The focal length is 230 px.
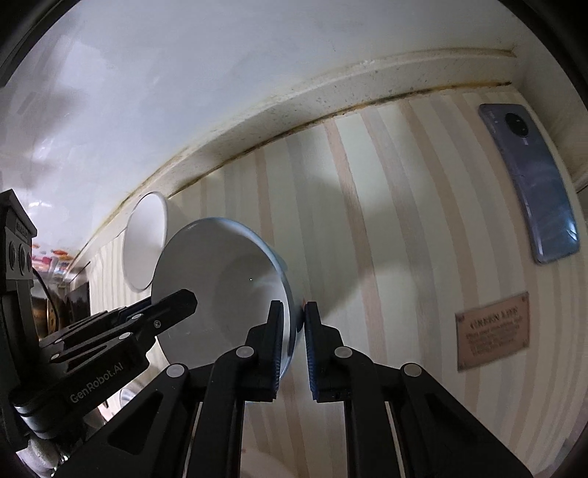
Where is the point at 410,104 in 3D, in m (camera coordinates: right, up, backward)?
(0.104, 0.126, -0.149)

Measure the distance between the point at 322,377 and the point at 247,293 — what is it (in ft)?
0.382

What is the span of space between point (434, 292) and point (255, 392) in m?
0.124

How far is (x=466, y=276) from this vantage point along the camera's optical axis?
117mm

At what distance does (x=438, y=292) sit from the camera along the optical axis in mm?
124

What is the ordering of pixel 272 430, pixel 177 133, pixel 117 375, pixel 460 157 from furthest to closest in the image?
pixel 177 133 → pixel 272 430 → pixel 460 157 → pixel 117 375

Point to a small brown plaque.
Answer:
[493,331]

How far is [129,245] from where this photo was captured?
0.737ft

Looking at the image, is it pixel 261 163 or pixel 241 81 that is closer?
pixel 241 81

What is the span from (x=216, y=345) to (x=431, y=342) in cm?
15.6

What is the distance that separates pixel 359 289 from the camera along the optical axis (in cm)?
14.9

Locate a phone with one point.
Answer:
(533,184)

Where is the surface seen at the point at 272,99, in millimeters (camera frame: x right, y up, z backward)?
(-18, 130, -166)

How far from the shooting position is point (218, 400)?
0.169ft

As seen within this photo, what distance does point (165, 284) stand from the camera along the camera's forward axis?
146 millimetres

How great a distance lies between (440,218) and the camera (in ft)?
0.429

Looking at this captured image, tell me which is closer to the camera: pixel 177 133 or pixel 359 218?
pixel 359 218

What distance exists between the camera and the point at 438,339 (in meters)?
0.118

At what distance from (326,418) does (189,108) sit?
284mm
